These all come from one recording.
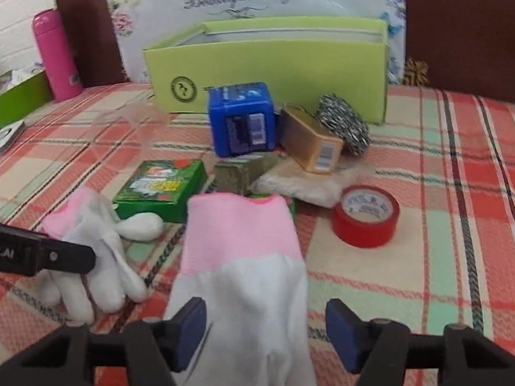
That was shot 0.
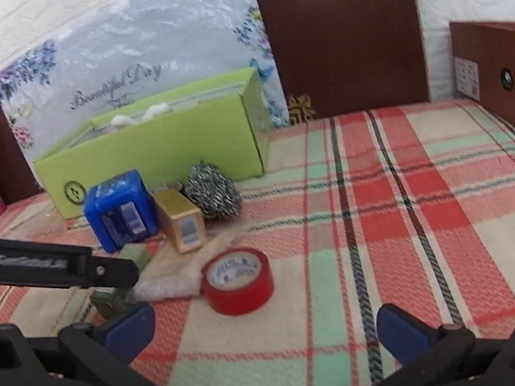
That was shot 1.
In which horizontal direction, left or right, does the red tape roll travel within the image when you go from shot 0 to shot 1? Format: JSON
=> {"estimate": "left"}
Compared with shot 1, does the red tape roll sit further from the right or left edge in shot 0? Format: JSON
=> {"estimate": "left"}
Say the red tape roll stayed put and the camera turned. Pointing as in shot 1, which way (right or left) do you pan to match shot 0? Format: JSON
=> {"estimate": "left"}
